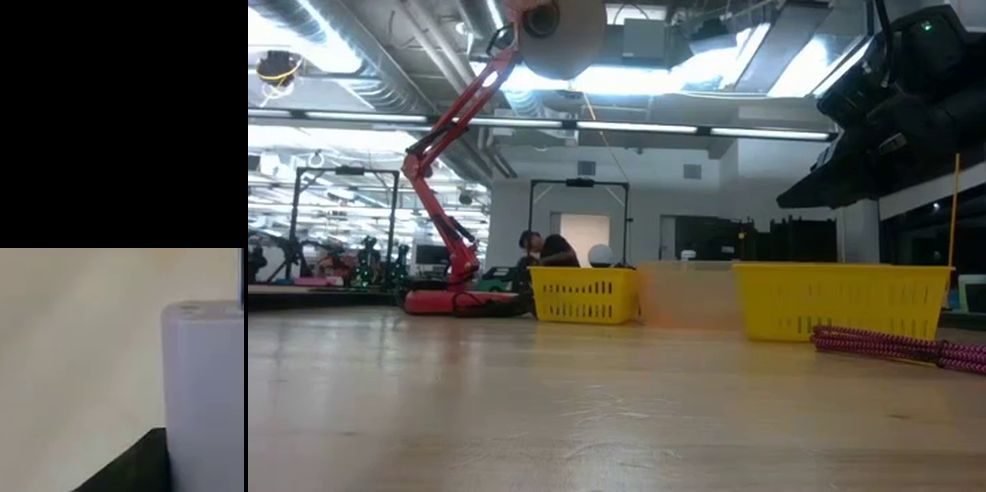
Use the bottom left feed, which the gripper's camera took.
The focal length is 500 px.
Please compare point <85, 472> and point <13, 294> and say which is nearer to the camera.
point <85, 472>
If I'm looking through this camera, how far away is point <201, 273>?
30.2 cm
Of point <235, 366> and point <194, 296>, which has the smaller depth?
point <235, 366>
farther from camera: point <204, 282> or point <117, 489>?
point <204, 282>
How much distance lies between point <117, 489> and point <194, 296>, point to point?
23.4 cm
